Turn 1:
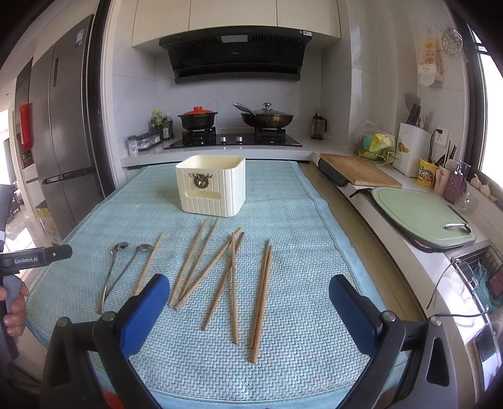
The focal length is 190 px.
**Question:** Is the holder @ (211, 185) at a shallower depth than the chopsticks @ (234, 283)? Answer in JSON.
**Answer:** {"result": false}

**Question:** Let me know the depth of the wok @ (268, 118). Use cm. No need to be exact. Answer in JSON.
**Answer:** {"result_cm": 97}

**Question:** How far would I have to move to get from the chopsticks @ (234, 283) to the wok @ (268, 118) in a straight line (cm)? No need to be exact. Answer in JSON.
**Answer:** {"result_cm": 94}

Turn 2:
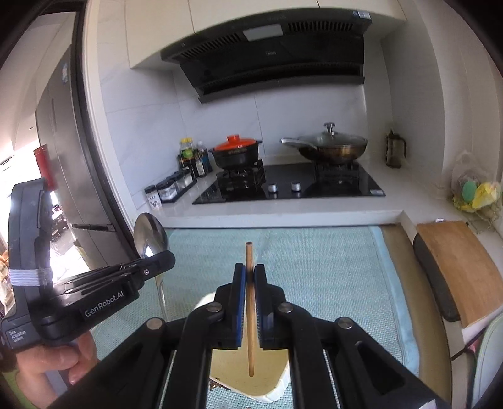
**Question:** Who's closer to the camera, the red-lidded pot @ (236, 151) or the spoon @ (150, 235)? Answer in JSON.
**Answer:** {"result": "spoon"}

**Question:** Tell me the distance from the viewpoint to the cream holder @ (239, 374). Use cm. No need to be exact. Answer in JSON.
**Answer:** {"result_cm": 26}

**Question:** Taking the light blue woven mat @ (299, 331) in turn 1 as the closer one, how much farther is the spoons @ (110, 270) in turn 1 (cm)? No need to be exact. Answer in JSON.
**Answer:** {"result_cm": 8}

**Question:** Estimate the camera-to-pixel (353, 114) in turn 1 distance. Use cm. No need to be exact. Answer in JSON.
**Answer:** {"result_cm": 83}

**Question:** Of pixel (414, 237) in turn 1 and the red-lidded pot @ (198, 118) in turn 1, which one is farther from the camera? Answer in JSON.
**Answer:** {"result": "red-lidded pot @ (198, 118) in turn 1"}

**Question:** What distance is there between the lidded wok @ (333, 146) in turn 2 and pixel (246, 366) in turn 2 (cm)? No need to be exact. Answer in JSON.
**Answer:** {"result_cm": 69}

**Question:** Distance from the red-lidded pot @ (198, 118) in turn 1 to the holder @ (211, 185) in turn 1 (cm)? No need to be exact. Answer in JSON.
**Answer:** {"result_cm": 79}

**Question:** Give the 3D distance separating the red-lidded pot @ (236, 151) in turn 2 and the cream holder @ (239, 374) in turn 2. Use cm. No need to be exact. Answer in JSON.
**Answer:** {"result_cm": 76}

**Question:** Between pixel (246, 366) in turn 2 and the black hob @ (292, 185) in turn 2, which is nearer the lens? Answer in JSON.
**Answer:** {"result": "pixel (246, 366) in turn 2"}

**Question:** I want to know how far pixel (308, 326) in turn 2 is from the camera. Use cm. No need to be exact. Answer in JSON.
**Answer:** {"result_cm": 7}

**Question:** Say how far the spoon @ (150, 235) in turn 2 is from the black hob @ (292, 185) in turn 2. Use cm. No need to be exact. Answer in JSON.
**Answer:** {"result_cm": 58}

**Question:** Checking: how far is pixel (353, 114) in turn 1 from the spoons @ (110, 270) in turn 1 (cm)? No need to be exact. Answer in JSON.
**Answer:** {"result_cm": 120}

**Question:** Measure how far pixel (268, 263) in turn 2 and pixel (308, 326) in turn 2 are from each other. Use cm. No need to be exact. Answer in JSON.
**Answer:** {"result_cm": 45}

